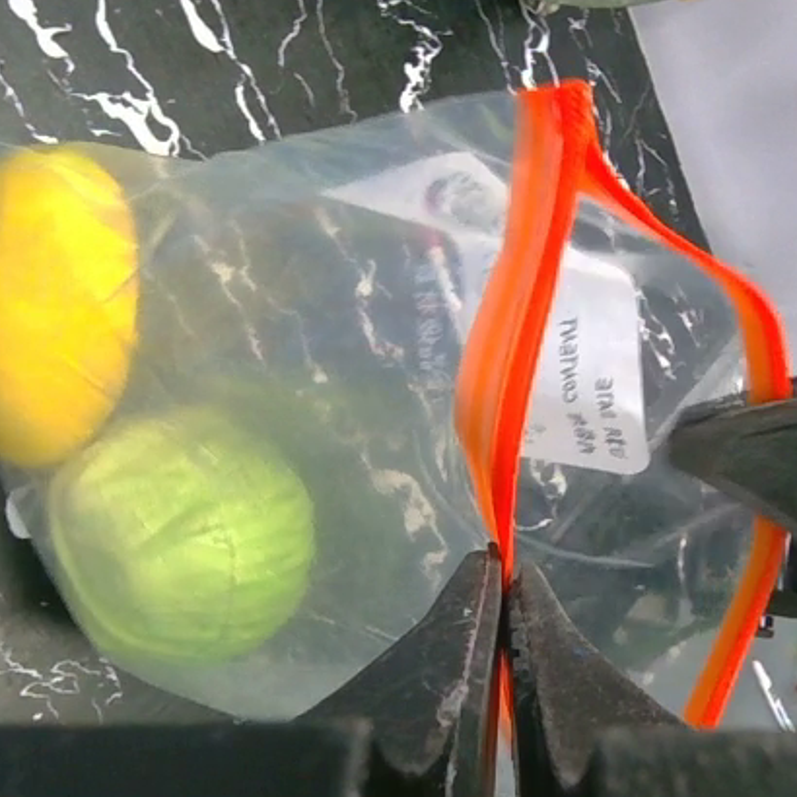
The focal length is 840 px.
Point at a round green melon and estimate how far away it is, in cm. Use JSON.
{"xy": [181, 531], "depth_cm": 24.2}
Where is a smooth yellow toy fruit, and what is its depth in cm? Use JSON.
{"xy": [39, 325], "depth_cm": 24.8}
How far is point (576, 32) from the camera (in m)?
0.571
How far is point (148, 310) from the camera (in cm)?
24.7
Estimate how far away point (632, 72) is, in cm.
62.1
